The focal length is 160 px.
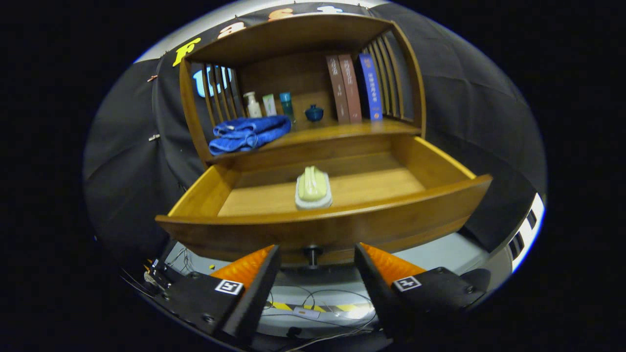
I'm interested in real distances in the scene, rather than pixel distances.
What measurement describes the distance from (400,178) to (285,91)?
55.8 cm

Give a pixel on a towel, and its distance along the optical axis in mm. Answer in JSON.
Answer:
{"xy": [247, 132], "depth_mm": 334}

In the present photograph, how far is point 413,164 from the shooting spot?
321mm

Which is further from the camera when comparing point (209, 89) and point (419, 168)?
point (209, 89)

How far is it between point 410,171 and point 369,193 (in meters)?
0.138

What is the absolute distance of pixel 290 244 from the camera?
0.155 m

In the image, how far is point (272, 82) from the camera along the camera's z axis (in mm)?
512

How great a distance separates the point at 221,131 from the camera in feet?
1.150

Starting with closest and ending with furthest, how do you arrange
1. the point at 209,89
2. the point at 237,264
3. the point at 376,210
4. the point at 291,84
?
1. the point at 237,264
2. the point at 376,210
3. the point at 209,89
4. the point at 291,84

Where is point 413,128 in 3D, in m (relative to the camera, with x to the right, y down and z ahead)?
(0.224, -0.142, 0.300)

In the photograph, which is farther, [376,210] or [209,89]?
[209,89]

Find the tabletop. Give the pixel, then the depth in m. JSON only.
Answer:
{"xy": [342, 130], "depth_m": 0.354}

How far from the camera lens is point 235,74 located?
450 mm

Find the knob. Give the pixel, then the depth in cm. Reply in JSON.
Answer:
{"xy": [312, 253], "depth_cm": 15.2}

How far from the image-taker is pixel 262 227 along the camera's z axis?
13.7 cm

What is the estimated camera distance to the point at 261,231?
0.466ft

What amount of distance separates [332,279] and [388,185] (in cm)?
23.8

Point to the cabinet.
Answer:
(303, 34)

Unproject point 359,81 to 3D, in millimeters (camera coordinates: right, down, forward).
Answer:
(137, -370, 399)

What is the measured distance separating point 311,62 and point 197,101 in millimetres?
851

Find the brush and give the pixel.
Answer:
[313, 187]

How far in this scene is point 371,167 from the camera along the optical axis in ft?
1.256
